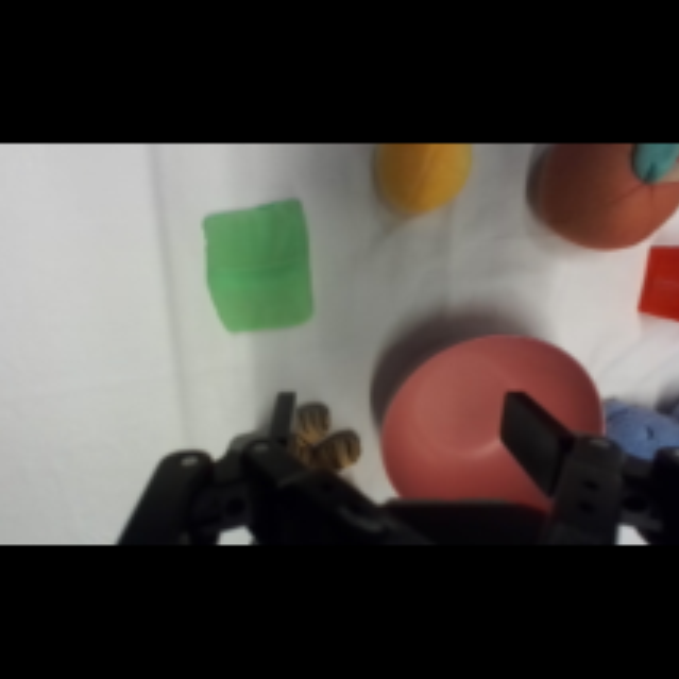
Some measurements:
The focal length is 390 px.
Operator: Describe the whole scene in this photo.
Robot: A black gripper reaches over a white, cloth-like surface with several colourful objects on it. There is a pink bowl, a green squarish item, a yellow-orange rounded object and a reddish round object with a teal patch. Parts of a red item, a blue item and a brown item with dark markings are also in view.
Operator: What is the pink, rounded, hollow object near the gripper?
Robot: A bowl
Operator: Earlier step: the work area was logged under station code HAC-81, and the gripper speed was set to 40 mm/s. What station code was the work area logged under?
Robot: The work area was logged under station code HAC-81.
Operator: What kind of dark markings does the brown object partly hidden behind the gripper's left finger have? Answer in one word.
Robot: Stripes
Operator: How far is the red-orange fruit located at <604, 196> from me, looking through this camera in inches? Leave out the unit.
Robot: 10.4
Operator: What depth does the camera see the pink bowl located at <482, 419> at in inches? Leave out the unit.
Robot: 14.3
